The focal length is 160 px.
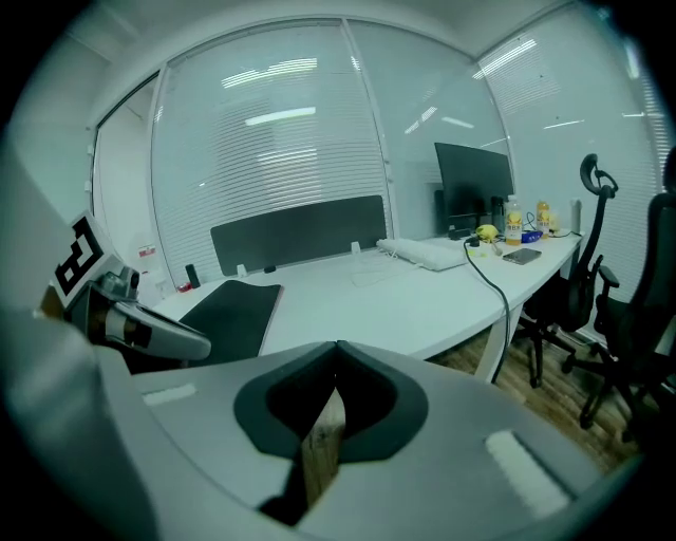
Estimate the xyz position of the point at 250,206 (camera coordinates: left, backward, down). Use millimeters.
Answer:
(390, -641, -250)

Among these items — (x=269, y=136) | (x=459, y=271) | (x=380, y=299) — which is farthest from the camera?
(x=269, y=136)

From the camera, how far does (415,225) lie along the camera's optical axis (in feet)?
2.530

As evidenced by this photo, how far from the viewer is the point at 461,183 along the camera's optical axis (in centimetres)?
58.8

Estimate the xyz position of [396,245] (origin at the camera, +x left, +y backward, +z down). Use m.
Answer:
(-0.216, -0.570, -0.063)

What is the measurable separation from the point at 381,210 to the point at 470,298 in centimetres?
54.6

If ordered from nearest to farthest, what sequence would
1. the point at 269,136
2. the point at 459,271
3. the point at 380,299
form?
the point at 380,299, the point at 459,271, the point at 269,136

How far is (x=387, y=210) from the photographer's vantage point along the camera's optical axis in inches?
28.58

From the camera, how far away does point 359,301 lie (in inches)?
12.67

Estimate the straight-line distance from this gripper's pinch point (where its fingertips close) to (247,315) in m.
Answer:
0.289

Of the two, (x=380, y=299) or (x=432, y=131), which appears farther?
(x=432, y=131)

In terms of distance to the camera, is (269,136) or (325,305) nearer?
(325,305)

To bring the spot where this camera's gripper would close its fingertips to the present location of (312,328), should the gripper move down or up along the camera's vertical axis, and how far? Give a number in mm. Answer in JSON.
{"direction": "down", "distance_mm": 61}

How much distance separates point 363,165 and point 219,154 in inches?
26.86

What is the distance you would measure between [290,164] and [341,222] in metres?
0.345

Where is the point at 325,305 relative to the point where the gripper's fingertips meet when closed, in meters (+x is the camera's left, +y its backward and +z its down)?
(0.019, -0.222, 0.038)

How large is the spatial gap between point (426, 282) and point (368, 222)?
43.1cm

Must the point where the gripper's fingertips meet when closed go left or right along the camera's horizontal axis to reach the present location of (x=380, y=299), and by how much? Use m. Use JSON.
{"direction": "right", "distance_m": 0.093}

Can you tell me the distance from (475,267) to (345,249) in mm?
503

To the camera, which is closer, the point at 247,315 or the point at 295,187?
the point at 247,315

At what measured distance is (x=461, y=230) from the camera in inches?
21.61

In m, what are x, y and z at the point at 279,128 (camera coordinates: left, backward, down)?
(0.265, -0.571, -0.606)

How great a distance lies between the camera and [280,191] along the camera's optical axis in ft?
2.119

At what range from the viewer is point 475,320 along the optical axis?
18.7 centimetres

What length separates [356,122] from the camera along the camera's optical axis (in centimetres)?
61.1

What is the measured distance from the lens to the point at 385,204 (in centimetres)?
72.0

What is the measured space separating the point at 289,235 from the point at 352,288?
0.410 meters
